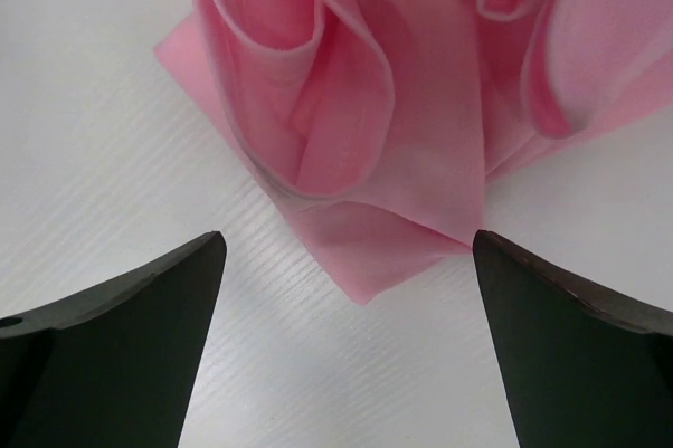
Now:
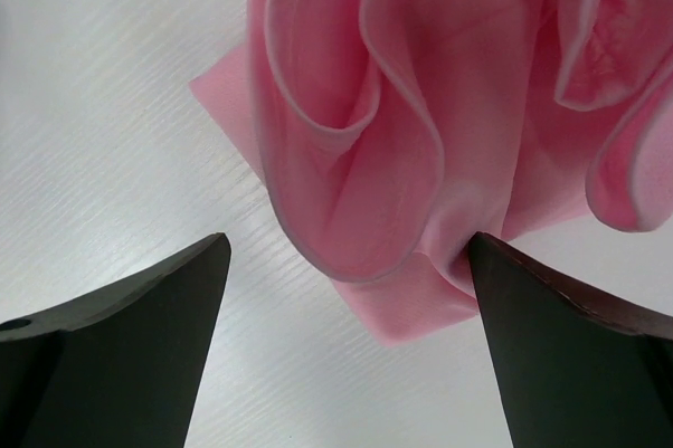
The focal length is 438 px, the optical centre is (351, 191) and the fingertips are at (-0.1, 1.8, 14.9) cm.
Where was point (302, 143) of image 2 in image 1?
[259, 86]
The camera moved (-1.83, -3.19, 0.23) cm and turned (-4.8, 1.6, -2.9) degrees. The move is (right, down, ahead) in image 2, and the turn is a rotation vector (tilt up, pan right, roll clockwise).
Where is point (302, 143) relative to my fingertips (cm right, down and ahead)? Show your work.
In image 1: (259, 86)
Lens distortion: small
Corrected for the turn = (259, 86) rotated by (4.8, -1.6, 2.9) degrees = (250, 40)
Parallax in y = 40 - 143 = -103 px
Pixels from centre = 40 - 191 = -151 px
Depth = (focal length · move down - pixels from centre · move ahead) / parallax = (438 · (-3.19) - (-151) · 0.23) / (-103) = (-1397.22 - (-34.73)) / (-103) = -1362.49 / (-103) = 13.2 cm
Right of the camera = (x - centre x) · depth / focal length = (302 - 351) · 13.2 / 438 = -1.5 cm
Down from the camera = (y - centre y) · depth / focal length = (143 - 191) · 13.2 / 438 = -1.4 cm
Offset = (right, down, depth) - fingertips = (-1.5, -1.4, 13.2) - (-0.1, 1.8, 14.9) = (-1.4, -3.2, -1.7) cm
If I closed now, would that point be between the fingertips? no
